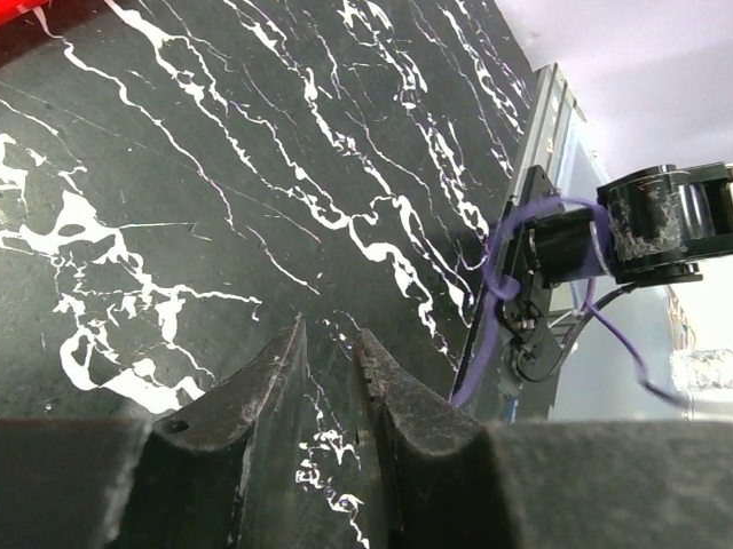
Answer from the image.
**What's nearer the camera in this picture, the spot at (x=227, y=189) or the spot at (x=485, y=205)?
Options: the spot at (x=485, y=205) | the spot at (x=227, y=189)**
the spot at (x=227, y=189)

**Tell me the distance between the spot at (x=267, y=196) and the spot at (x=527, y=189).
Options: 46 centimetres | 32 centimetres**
32 centimetres

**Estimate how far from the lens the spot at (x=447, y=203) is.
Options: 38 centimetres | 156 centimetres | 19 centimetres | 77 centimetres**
38 centimetres

